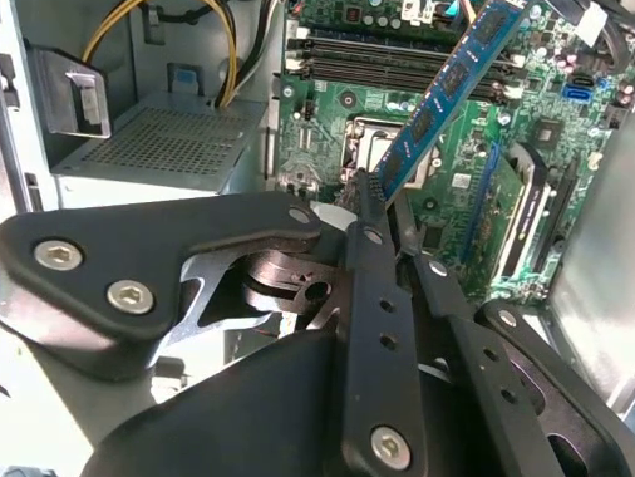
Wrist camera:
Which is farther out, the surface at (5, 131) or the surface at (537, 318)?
The surface at (537, 318)
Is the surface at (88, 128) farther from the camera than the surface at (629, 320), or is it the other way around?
The surface at (629, 320)
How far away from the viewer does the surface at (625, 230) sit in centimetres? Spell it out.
Thirty-three centimetres
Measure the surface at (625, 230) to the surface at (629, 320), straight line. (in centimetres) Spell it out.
Six centimetres
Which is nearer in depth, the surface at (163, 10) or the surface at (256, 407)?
The surface at (256, 407)
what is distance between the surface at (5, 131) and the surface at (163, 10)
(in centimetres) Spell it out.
Seventeen centimetres
